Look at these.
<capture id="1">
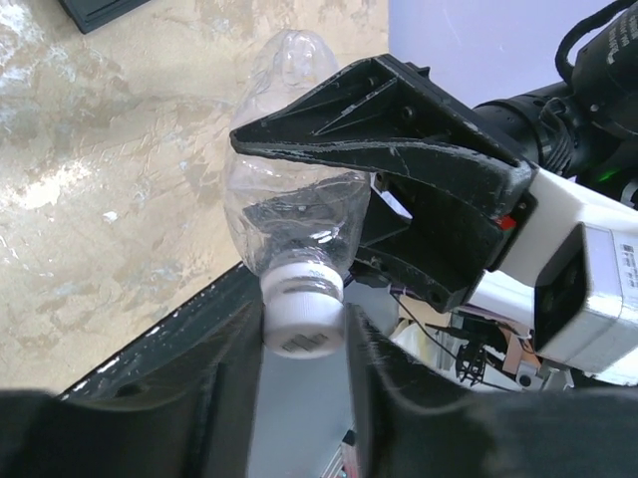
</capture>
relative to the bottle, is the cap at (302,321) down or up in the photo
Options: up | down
down
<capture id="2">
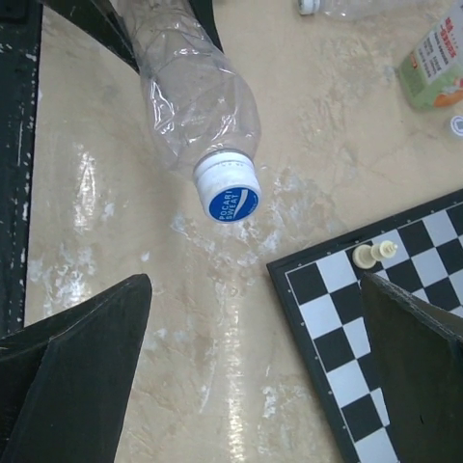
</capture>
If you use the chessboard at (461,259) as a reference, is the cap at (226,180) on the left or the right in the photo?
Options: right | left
left
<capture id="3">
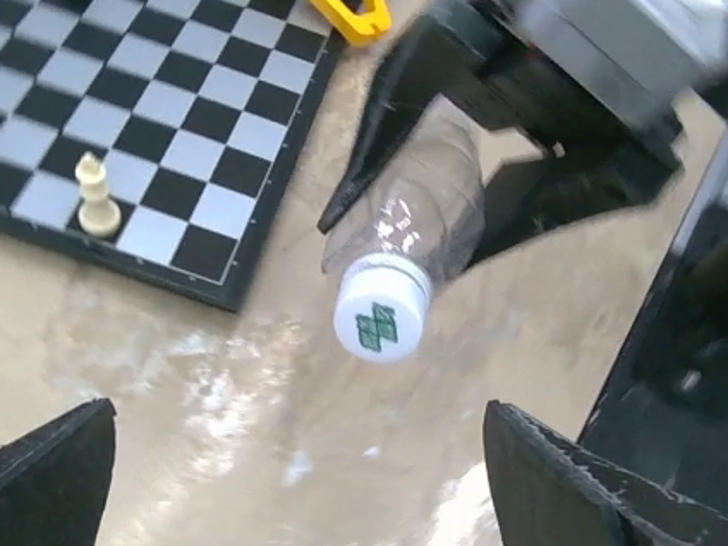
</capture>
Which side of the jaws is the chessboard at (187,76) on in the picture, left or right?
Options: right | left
left
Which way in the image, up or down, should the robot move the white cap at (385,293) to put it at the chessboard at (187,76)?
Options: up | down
up
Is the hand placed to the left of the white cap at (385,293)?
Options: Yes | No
Yes
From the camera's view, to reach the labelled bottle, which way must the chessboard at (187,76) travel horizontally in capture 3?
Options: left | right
right
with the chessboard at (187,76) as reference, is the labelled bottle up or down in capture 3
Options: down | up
down
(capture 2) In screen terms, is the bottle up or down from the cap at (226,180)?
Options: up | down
up
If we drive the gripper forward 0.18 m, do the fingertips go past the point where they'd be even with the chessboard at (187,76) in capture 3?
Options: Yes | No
No
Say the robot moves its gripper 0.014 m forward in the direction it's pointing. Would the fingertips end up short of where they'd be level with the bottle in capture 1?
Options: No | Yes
Yes
